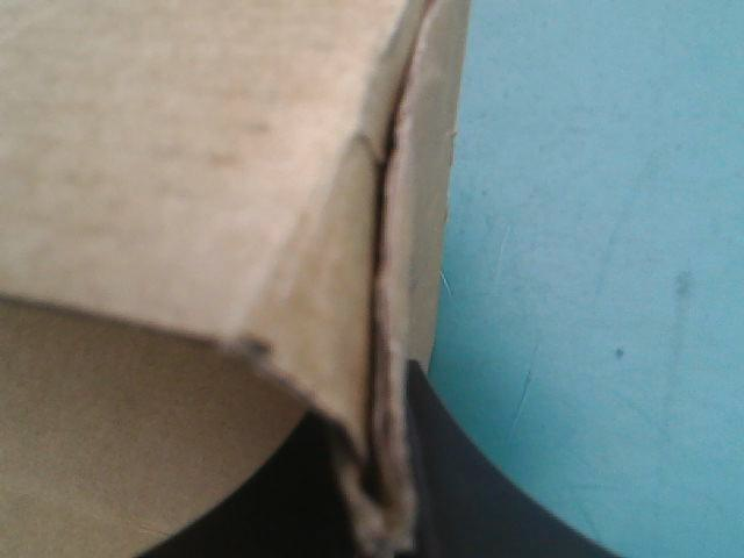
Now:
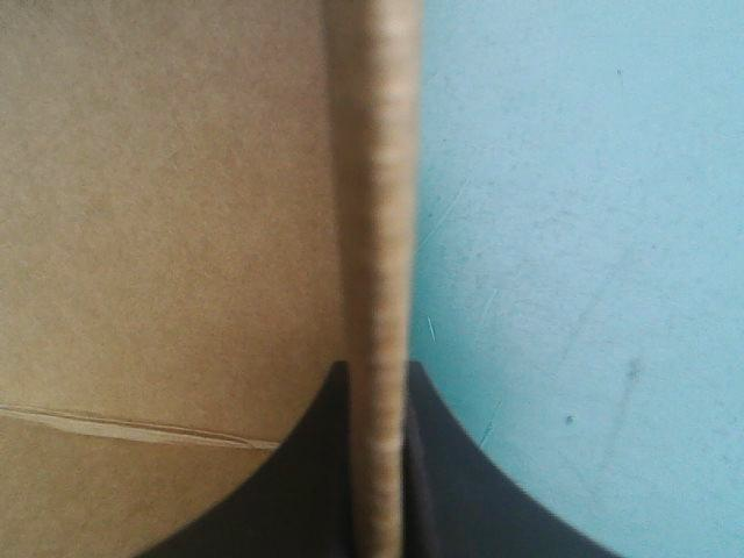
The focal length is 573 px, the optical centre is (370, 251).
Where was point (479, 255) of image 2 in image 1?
[485, 192]
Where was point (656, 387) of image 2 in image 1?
[712, 300]
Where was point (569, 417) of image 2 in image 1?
[618, 350]
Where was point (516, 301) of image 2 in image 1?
[535, 234]
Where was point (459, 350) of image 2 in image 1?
[481, 298]
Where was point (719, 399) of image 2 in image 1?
out of view
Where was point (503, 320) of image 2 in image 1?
[525, 256]
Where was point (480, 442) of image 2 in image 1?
[522, 397]
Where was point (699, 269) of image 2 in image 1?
[734, 161]
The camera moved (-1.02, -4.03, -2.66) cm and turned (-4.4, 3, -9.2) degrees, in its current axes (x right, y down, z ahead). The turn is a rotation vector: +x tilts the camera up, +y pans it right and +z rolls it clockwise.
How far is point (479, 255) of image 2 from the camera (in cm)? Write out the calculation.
Same point in image 1: (485, 192)
Lens distortion: small
Corrected for the turn = (485, 192) rotated by (4.4, -3, 9.2) degrees = (467, 165)
Shift in y = 165 − 255 = -90 px
Pixels from centre = 165 − 251 = -86 px
Depth = (focal length × move down − pixels from centre × move ahead) / shift = (573 × (-4.03) − (-86) × (-2.66)) / (-90) = (-2309.19 − 228.76) / (-90) = -2537.95 / (-90) = 28.2 cm
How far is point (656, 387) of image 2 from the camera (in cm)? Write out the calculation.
Same point in image 1: (712, 300)
Lens distortion: small
Corrected for the turn = (712, 300) rotated by (4.4, -3, 9.2) degrees = (662, 305)
Shift in y = 305 − 387 = -82 px
Pixels from centre = 305 − 251 = 54 px
Depth = (focal length × move down − pixels from centre × move ahead) / shift = (573 × (-4.03) − 54 × (-2.66)) / (-82) = (-2309.19 − (-143.64)) / (-82) = -2165.55 / (-82) = 26.4 cm
